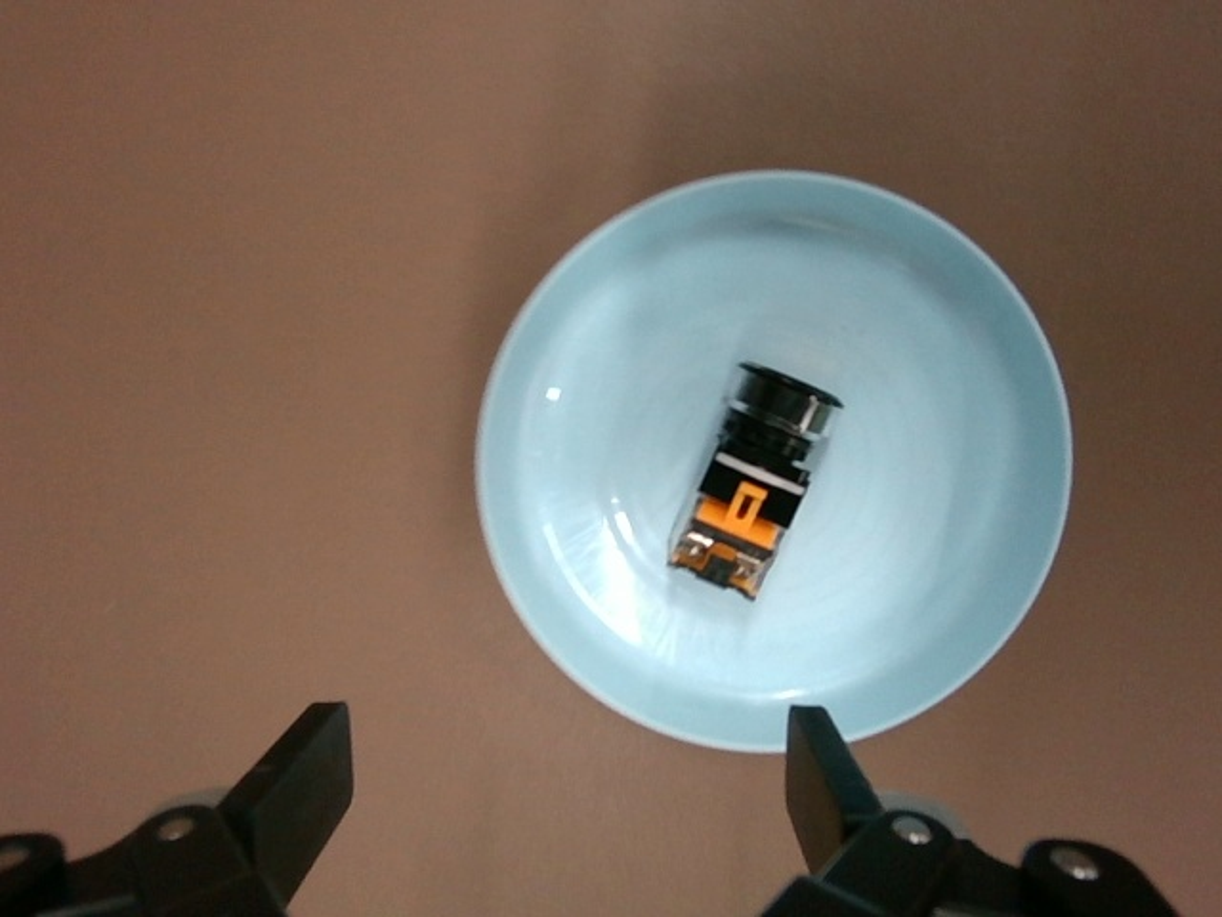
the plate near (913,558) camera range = 24.7 centimetres
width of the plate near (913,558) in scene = 18.5 centimetres
